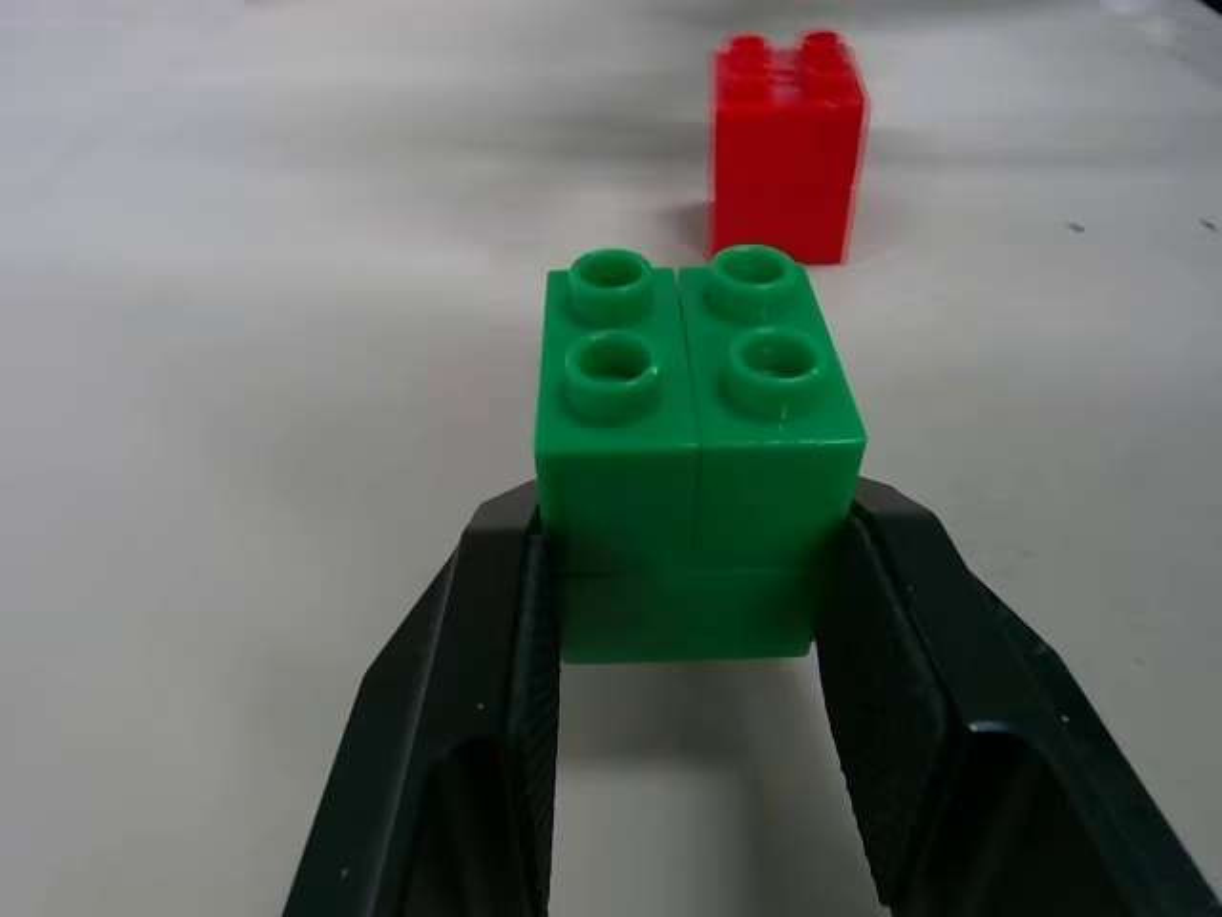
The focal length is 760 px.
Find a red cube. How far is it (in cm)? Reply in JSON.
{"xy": [787, 144], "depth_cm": 16.6}
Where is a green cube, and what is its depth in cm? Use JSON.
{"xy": [697, 440], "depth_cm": 7.3}
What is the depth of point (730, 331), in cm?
8.6
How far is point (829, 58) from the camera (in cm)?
17.0
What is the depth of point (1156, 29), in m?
0.265
